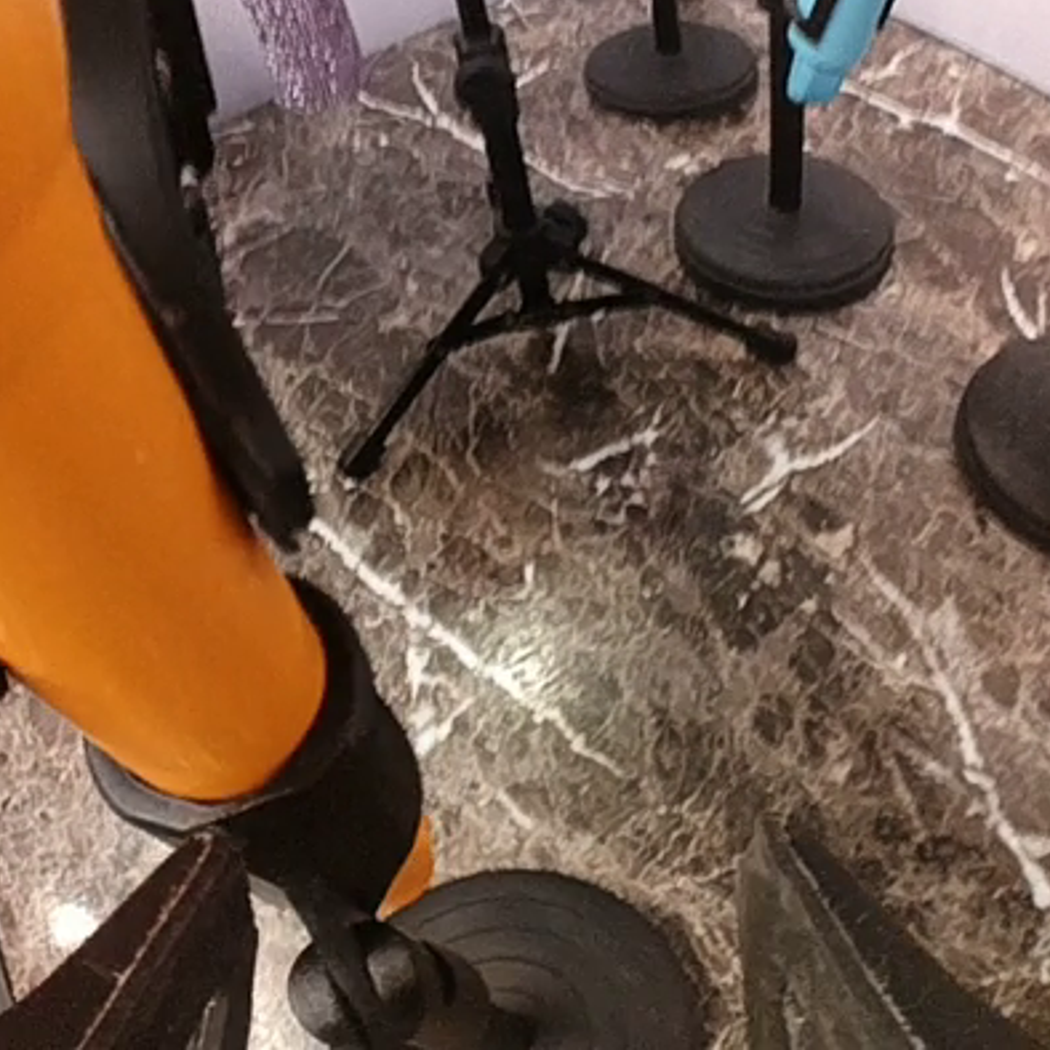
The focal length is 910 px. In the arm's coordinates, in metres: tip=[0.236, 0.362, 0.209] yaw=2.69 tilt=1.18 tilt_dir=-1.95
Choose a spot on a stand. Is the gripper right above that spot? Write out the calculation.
Stand: pixel (539, 243)
Where the gripper would land: (603, 1002)
Offset right in the image ≈ -0.006 m
Offset up in the image ≈ 0.282 m
Image right, in the arm's axes = (cos(yaw), sin(yaw)) = (cos(2.69), sin(2.69)) = (-0.900, 0.436)
Image up, in the arm's axes = (-sin(yaw), cos(yaw)) = (-0.436, -0.900)
Move = offset right × image right + offset up × image up = -0.006 × (-0.900, 0.436) + 0.282 × (-0.436, -0.900) = (-0.118, -0.256) m
New position = tip + move = (0.236, 0.362) + (-0.118, -0.256) = (0.118, 0.106) m
Length of the move = √((-0.118)² + (-0.256)²) = 0.282 m
Lined up (within 0.02 m)? 0.282 ≥ 0.02, so no
